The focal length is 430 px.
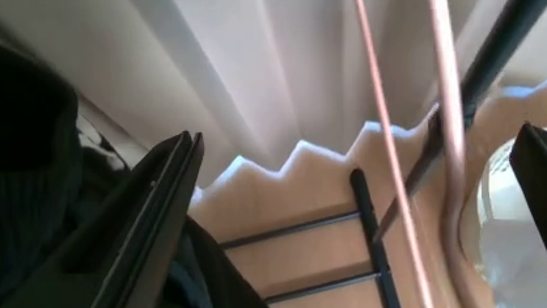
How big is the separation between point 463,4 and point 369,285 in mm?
709

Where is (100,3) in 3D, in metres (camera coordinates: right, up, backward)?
(-0.232, 0.204, -0.613)

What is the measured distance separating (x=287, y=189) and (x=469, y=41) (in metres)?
0.628

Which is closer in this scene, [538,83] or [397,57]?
[397,57]

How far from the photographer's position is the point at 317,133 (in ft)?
3.649

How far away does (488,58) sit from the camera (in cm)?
27.0

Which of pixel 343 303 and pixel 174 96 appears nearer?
pixel 174 96

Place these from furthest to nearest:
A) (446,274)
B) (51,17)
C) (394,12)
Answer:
1. (446,274)
2. (394,12)
3. (51,17)

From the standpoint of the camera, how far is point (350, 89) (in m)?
0.896

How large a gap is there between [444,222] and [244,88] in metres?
0.673

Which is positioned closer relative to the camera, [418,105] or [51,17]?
[51,17]

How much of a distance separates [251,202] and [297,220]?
0.141 metres

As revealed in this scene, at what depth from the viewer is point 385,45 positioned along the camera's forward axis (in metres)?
0.884

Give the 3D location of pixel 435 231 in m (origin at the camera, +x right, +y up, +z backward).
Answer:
(0.438, -0.209, -1.112)

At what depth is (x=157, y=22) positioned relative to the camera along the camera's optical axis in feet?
2.175

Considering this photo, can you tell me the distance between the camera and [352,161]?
1.218m

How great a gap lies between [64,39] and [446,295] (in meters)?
0.985

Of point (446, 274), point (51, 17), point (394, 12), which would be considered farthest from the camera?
point (446, 274)

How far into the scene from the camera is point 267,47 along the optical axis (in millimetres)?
780

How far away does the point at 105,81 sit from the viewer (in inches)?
28.51

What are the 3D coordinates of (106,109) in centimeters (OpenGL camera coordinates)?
(-28.3, 7.6, -77.4)

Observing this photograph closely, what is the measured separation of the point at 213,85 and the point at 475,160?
2.593ft

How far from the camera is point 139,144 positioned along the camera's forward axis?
90.1cm
